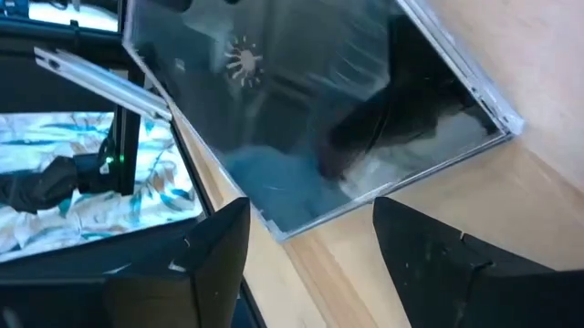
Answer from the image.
<question>The spot at (x=163, y=293) closer than the spot at (x=391, y=214)?</question>
<answer>Yep</answer>
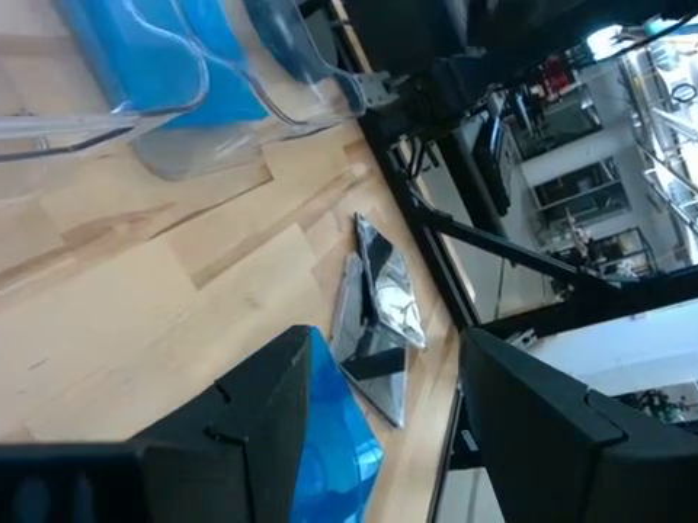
<question>The spot at (x=585, y=193) closer than the spot at (x=274, y=144)?</question>
<answer>Nope</answer>
